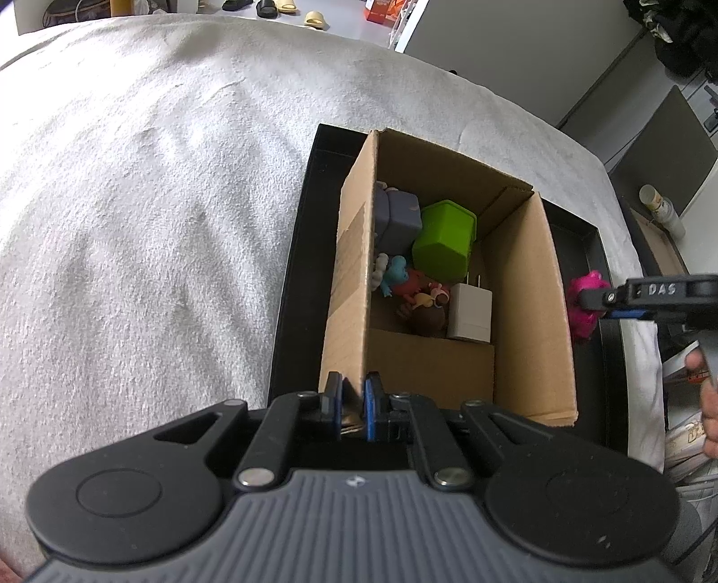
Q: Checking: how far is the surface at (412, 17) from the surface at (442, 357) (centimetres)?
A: 161.4 centimetres
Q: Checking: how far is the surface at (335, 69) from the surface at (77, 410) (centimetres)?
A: 51.6 centimetres
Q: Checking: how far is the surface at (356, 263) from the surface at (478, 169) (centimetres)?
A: 13.8 centimetres
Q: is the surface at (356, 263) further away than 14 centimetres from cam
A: yes
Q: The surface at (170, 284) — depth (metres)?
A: 0.227 metres
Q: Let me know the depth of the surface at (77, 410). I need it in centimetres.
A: 17.4 centimetres
